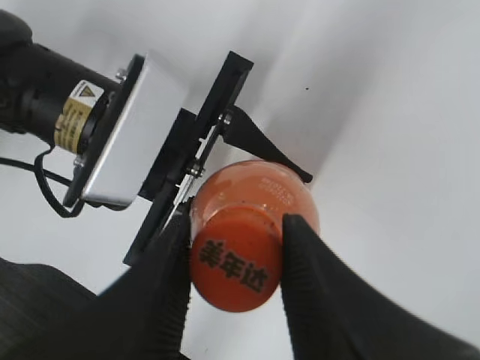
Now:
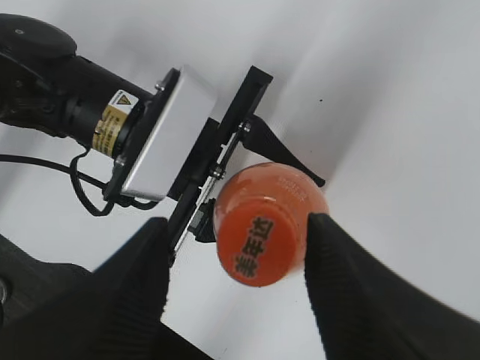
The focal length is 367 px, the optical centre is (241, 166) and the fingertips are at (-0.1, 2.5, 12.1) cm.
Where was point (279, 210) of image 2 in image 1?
[261, 218]
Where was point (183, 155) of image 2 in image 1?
[153, 153]
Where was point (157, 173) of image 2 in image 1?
[123, 174]
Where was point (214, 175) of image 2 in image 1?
[191, 173]
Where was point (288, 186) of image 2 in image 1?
[272, 188]
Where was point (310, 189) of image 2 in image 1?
[297, 190]
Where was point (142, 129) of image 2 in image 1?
[105, 124]
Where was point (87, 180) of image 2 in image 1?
[55, 179]
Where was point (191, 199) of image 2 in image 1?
[168, 199]
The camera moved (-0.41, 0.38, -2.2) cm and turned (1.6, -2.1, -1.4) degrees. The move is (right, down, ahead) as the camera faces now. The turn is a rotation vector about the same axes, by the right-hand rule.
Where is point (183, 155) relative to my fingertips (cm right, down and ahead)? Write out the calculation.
Same point in image 1: (153, 153)
Lens distortion: small
With the camera's turn undone = (153, 153) rotated by (-1.6, 2.1, 1.4) degrees = (167, 161)
Parallax in x = 167 - 183 = -16 px
Pixels from centre = 167 - 241 = -74 px
Depth = (focal length * move right - pixels from centre * move ahead) / parallax = (367 * (-0.41) - (-74) * (-2.2)) / (-16) = (-150.47 - 162.8) / (-16) = -313.27 / (-16) = 19.6 cm
Right of the camera = (x - centre x) * depth / focal length = (183 - 241) * 19.6 / 367 = -3.1 cm
Down from the camera = (y - centre y) * depth / focal length = (155 - 166) * 19.6 / 367 = -0.6 cm
From the fingertips = (right, down, depth) - fingertips = (-3.1, -0.6, 19.6) - (-0.1, 2.5, 12.1) = (-3.0, -3.1, 7.5) cm
Would closing now pinch that exact spot? no
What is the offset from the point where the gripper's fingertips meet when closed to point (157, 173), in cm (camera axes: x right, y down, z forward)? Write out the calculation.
Same point in image 1: (123, 174)
Lens distortion: small
With the camera's turn undone = (123, 174) rotated by (-1.6, 2.1, 1.4) degrees = (137, 181)
Parallax in x = 137 - 157 = -20 px
Pixels from centre = 137 - 241 = -104 px
Depth = (focal length * move right - pixels from centre * move ahead) / parallax = (367 * (-0.41) - (-104) * (-2.2)) / (-20) = (-150.47 - 228.8) / (-20) = -379.27 / (-20) = 19.0 cm
Right of the camera = (x - centre x) * depth / focal length = (157 - 241) * 19.0 / 367 = -4.3 cm
Down from the camera = (y - centre y) * depth / focal length = (173 - 166) * 19.0 / 367 = 0.4 cm
From the fingertips = (right, down, depth) - fingertips = (-4.3, 0.4, 19.0) - (-0.1, 2.5, 12.1) = (-4.2, -2.1, 6.9) cm
Would closing now pinch that exact spot? no
